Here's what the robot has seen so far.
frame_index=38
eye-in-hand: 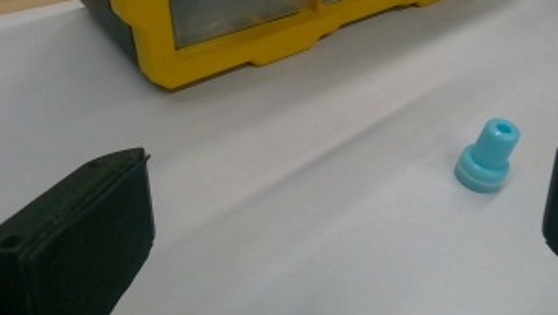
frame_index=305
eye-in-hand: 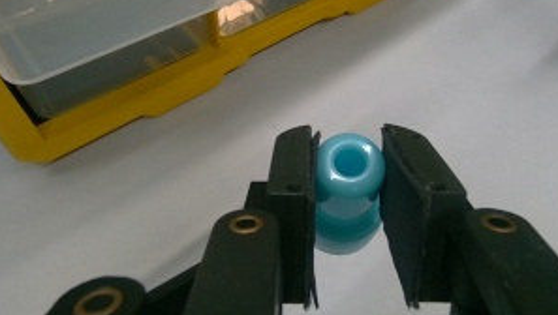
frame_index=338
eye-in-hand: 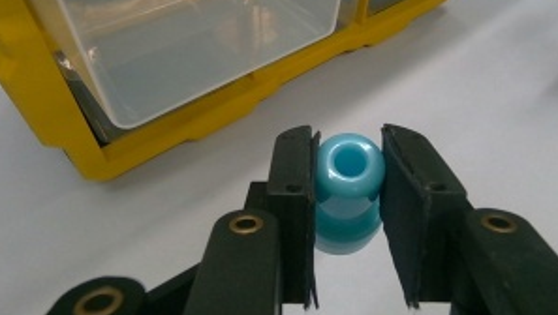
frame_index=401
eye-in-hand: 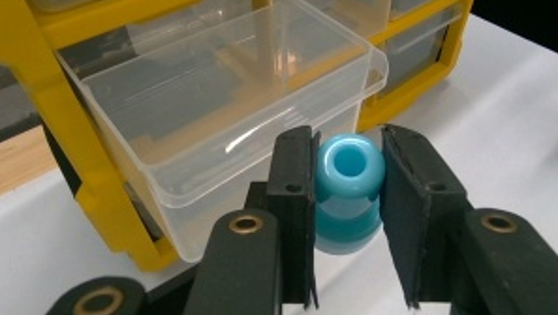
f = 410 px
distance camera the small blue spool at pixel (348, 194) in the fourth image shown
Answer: The camera is separated from the small blue spool at pixel (348, 194) in the fourth image shown by 90mm.
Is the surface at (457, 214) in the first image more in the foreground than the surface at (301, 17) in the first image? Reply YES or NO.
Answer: YES.
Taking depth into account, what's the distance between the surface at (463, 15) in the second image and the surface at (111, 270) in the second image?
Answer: Taking depth into account, the surface at (463, 15) in the second image and the surface at (111, 270) in the second image are 340mm apart.
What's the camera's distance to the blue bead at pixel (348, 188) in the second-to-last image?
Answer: The blue bead at pixel (348, 188) in the second-to-last image has a depth from the camera of 89mm.
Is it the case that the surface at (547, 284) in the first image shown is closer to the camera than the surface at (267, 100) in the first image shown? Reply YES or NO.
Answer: YES.
